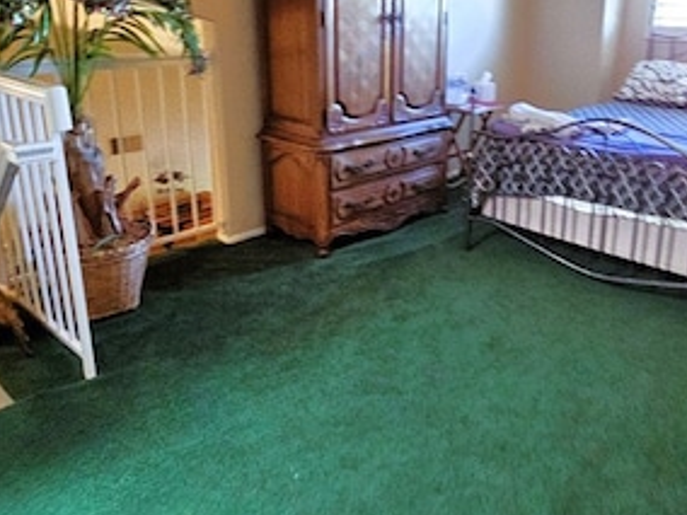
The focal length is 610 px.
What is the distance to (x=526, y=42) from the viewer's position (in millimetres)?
4343

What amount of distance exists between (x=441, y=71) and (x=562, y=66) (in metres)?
1.48

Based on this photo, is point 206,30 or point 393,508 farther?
point 206,30

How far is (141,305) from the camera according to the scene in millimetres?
2797

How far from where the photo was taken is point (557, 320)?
2.44m

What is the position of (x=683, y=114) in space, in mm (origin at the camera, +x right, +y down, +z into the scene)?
(2038, -848, 3260)

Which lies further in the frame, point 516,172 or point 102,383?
point 516,172

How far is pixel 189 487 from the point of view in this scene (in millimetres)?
1857

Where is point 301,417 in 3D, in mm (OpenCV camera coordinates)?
(-101, 479, 2070)

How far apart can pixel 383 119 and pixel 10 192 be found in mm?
1612

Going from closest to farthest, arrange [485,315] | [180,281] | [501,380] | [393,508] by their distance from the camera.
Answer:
[393,508]
[501,380]
[485,315]
[180,281]

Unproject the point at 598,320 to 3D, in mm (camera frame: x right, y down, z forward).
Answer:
(1065, 252, 2425)

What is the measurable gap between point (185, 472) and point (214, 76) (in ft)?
6.13

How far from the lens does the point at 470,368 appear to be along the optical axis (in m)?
2.21

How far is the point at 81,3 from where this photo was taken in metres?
2.06

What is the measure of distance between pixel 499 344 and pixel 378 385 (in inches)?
19.7

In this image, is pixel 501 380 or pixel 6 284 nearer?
pixel 501 380

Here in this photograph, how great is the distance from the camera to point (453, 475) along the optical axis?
1.78 meters

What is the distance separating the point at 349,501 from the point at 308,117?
180cm

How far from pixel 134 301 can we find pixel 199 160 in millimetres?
974

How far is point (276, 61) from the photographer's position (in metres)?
3.02

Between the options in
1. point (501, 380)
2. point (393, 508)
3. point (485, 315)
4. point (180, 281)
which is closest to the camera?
point (393, 508)

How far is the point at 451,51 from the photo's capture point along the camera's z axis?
382 centimetres
